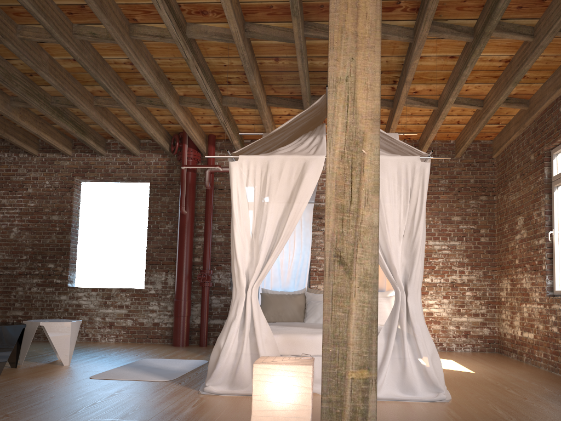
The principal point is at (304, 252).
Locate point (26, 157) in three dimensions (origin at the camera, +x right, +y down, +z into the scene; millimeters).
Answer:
(-4733, -1606, 8199)

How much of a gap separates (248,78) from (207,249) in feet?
10.1

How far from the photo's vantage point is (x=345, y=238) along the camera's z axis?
8.37 ft

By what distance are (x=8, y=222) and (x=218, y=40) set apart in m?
5.47

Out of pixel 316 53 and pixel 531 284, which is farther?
pixel 531 284

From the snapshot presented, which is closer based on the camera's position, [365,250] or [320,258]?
[365,250]

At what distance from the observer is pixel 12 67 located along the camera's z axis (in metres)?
5.75

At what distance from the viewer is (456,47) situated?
5167 millimetres

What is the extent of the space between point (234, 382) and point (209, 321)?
3.79m

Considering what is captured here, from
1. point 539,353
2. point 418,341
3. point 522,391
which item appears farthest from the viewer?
point 539,353

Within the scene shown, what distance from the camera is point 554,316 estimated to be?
5.60 meters

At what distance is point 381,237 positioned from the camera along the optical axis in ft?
14.1

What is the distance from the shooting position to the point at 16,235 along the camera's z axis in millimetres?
8094

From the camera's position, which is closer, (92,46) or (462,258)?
(92,46)

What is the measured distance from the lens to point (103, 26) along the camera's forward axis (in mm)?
4933

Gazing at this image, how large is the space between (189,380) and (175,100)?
3.64m

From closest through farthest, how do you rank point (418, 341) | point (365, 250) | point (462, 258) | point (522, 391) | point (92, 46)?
point (365, 250) < point (418, 341) < point (522, 391) < point (92, 46) < point (462, 258)

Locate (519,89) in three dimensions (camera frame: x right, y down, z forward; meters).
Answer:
(2.69, -2.04, 6.06)

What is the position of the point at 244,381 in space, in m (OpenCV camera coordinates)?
(-0.51, 1.10, 4.11)

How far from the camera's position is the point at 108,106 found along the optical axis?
21.6 ft

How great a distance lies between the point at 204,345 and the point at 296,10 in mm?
5084

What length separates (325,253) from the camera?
2551 mm

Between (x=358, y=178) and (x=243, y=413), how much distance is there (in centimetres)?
192
